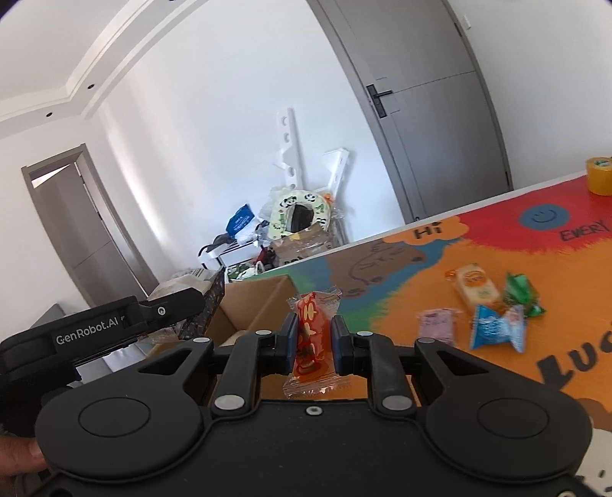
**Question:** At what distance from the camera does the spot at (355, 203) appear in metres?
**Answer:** 1.95 metres.

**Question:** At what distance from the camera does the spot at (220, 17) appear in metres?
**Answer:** 1.44 metres.

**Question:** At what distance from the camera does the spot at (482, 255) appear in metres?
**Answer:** 0.35 metres.

